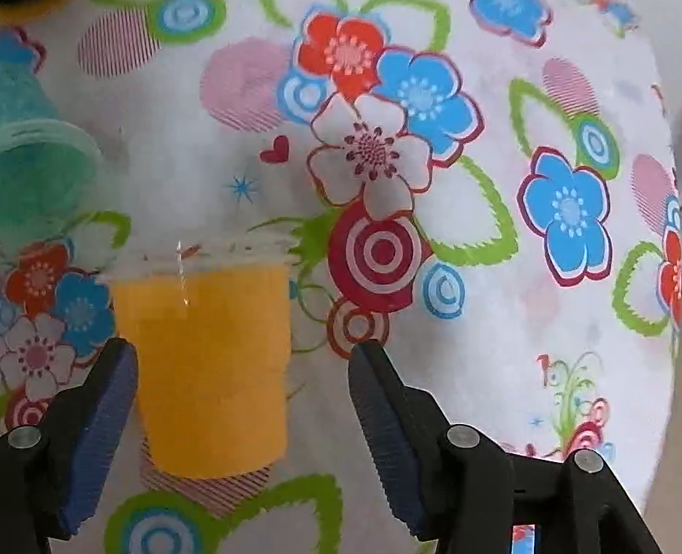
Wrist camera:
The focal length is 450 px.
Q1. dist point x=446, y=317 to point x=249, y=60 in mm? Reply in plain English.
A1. Roughly 173mm in a straight line.

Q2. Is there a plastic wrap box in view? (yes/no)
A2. No

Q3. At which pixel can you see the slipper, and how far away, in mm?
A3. I don't see any slipper in this image.

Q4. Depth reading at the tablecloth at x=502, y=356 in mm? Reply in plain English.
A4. Approximately 220mm.

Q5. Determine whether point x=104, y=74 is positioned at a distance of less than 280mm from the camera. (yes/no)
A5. Yes

